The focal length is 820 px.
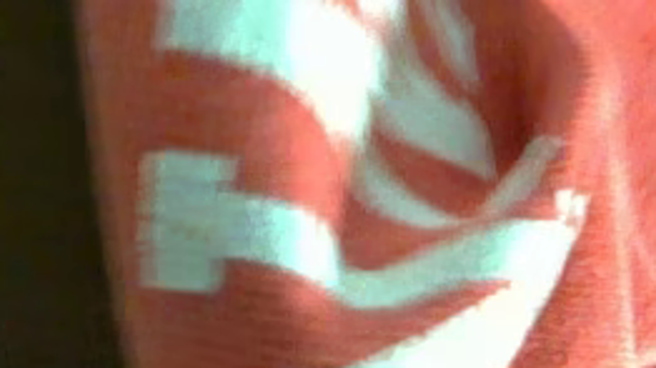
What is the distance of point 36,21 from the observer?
104mm

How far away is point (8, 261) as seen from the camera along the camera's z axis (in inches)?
4.01

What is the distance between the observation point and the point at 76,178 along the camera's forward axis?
107 mm

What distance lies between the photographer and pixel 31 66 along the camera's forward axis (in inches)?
4.07

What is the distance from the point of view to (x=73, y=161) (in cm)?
10.7
